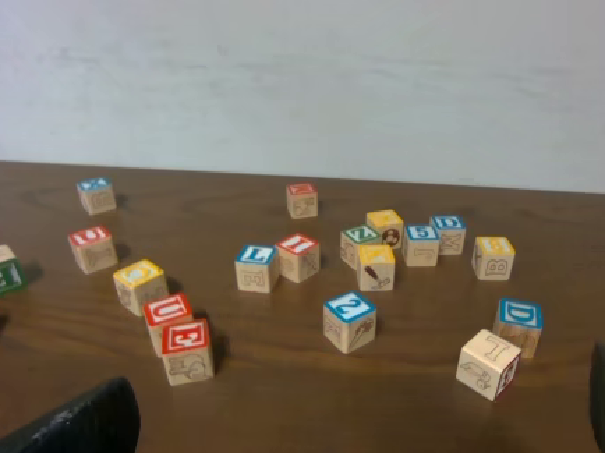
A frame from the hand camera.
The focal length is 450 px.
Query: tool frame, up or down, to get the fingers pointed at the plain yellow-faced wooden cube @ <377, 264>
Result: down
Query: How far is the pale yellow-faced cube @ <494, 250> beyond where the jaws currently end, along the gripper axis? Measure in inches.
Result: 12.1 in
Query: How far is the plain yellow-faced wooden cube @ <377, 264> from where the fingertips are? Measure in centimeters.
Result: 30.0 cm
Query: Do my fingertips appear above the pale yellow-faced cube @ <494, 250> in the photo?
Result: no
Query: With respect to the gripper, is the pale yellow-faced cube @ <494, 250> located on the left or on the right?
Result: right
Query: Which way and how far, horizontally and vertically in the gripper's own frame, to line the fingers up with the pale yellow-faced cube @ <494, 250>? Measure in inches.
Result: right by 4.8 in, then down by 4.1 in
